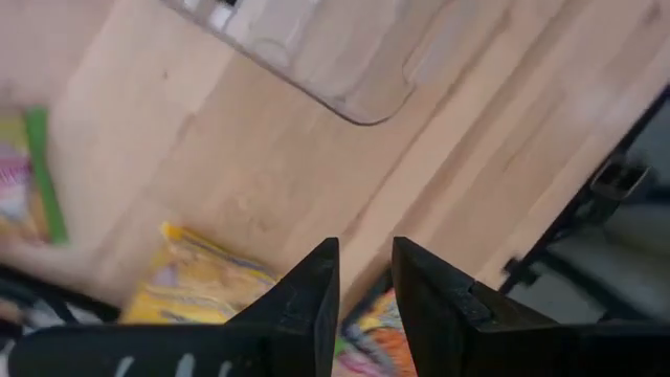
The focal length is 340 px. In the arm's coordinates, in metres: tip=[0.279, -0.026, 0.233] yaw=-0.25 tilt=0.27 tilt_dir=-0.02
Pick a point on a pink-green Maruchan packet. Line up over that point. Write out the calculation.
Pink-green Maruchan packet: pixel (31, 216)
Spot straight below the gripper: (286, 144)
Gap right in the picture ≈ -0.213 m
Gap up in the picture ≈ -0.048 m
Picture right, in the arm's axes = (cos(yaw), sin(yaw)) = (cos(-0.25), sin(-0.25)) = (0.969, -0.247)
Picture up, in the arm's axes = (-sin(yaw), cos(yaw)) = (0.247, 0.969)
Move = gap right × picture right + gap up × picture up = -0.213 × (0.969, -0.247) + (-0.048) × (0.247, 0.969) = (-0.218, 0.006) m
Goal = tip + move = (0.279, -0.026) + (-0.218, 0.006) = (0.061, -0.020) m
Length of the move = √((-0.218)² + 0.006²) = 0.218 m
Lined up to begin with (within 0.02 m)? 0.218 ≥ 0.02, so no
